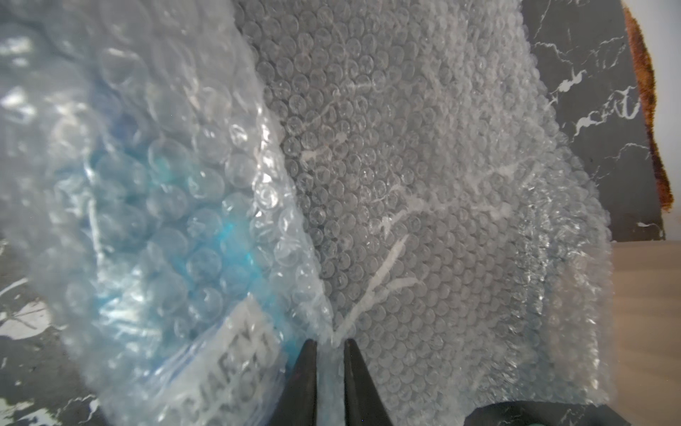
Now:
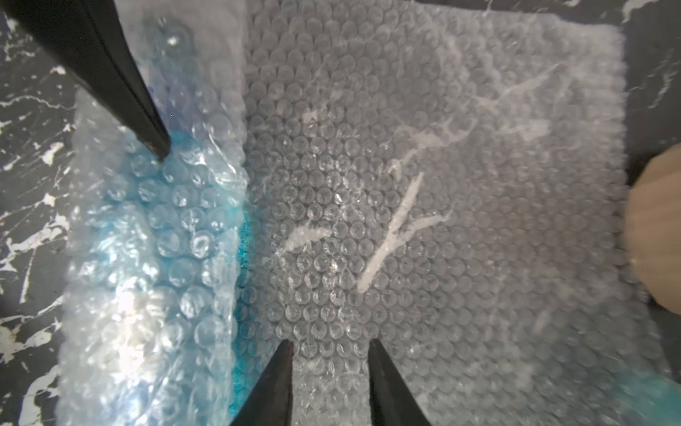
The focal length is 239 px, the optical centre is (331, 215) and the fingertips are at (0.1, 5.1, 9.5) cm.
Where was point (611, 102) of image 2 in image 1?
[559, 198]
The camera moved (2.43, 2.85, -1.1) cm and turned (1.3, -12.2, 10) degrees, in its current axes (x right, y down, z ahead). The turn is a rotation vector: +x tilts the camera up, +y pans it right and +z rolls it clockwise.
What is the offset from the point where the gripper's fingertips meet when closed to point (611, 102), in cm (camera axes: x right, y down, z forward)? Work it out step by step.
Match in image 1: (559, 198)
Lens distortion: small
Without the rotation = (559, 198) rotated by (-1.3, 12.2, -10) degrees = (673, 144)
Disparity in x = 673 - 611 = 62 px
Pixels from centre = 673 - 331 = 342 px
Depth = (focal length · move right - pixels from centre · move ahead) / disparity = (239 · 2.43 - 342 · (-1.1)) / 62 = (580.77 - (-376.2)) / 62 = 956.97 / 62 = 15.4 cm
Right of the camera ≈ 18.1 cm
Down from the camera ≈ -6.9 cm
From the fingertips = (right, down, depth) - fingertips = (18.1, -6.9, 15.4) - (0.1, 5.1, 9.5) = (18.0, -12.0, 5.9) cm
Between the fingers? no
